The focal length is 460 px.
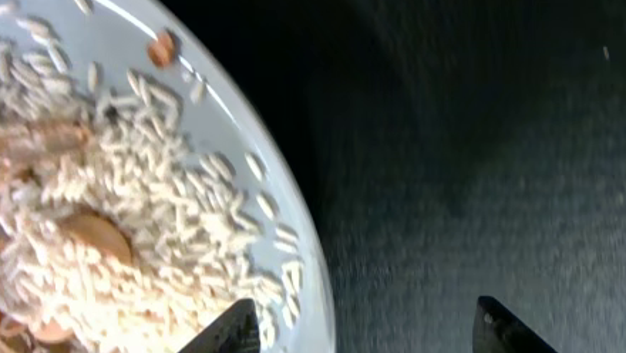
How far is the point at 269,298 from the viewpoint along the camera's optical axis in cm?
12.4

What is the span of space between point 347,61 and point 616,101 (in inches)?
2.37

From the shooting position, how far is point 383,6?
0.322ft

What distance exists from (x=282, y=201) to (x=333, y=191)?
1.3 cm

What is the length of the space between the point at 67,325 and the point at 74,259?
23 mm

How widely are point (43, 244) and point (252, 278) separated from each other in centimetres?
4.8

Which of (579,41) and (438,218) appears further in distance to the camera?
(438,218)

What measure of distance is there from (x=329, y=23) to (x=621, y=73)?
0.06 m

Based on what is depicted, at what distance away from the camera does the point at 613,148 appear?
0.316 ft

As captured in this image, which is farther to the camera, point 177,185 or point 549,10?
point 177,185

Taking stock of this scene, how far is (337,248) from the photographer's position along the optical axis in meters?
0.12

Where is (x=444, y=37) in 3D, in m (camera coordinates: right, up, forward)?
(0.029, 0.030, 0.097)

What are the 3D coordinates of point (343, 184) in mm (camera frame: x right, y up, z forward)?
(8, -2, 115)

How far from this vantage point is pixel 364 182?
0.372 ft

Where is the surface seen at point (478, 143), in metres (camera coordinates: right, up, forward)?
(0.038, 0.008, 0.103)

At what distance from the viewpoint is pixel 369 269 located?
12.2cm

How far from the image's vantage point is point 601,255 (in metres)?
0.10

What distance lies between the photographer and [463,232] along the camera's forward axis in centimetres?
11.2

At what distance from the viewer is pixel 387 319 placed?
0.412 ft

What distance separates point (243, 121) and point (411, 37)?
0.04 metres
